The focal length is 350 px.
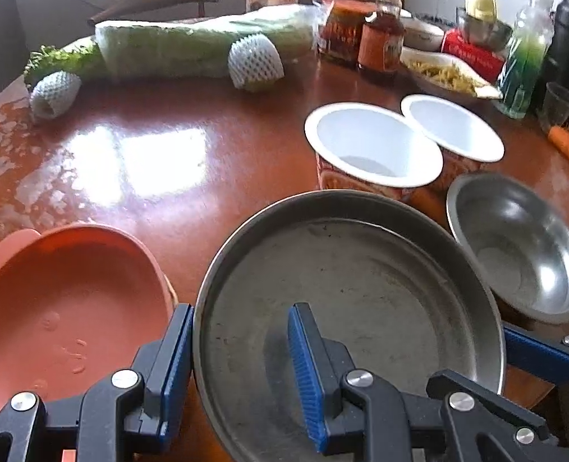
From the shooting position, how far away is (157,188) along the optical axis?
10.59 inches

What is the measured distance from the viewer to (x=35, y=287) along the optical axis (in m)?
0.17

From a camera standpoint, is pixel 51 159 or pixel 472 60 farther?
pixel 472 60

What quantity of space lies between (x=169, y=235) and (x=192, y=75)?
271mm

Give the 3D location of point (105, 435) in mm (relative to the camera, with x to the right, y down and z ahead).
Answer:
(-37, 45, 58)

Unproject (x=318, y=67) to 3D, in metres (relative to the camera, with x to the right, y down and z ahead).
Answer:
(0.055, -0.240, 0.467)

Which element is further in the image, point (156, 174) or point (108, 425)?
point (156, 174)

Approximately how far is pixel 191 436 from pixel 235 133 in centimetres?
27.2

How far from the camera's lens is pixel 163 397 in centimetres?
7.5

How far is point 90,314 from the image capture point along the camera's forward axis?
0.18m

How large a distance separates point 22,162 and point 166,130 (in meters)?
0.16

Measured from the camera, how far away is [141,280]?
0.18 meters

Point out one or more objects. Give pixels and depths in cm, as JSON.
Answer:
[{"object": "round metal pan", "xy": [347, 310], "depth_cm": 15.1}, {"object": "pink plate", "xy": [59, 310], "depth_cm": 17.4}, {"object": "table", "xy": [149, 170], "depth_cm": 28.2}]

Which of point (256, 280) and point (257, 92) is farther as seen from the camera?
point (257, 92)

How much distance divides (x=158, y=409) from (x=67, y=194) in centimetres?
25.2

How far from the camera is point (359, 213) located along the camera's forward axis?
0.17m

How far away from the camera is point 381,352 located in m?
0.14

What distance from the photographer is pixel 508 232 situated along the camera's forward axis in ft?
0.87
